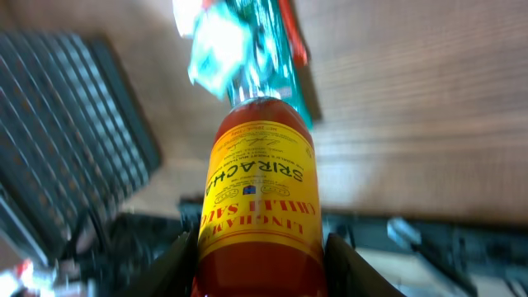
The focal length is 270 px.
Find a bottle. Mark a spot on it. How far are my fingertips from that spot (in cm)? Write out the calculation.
Where the fingertips would meet: pixel (260, 246), depth ≈ 9.5 cm
Bottle: pixel (261, 229), depth ≈ 7.9 cm
Forward = object depth - fingertip depth = 7.9 - 9.5 = -1.6 cm
Right of the fingertips ≈ 0.0 cm
Down from the fingertips ≈ -1.1 cm
Total distance = sqrt(forward^2 + right^2 + down^2) = sqrt((-1.6)^2 + 0.0^2 + (-1.1)^2) = 1.9 cm
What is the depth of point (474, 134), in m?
0.283
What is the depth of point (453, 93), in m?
0.278
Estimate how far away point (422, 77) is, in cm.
28.6
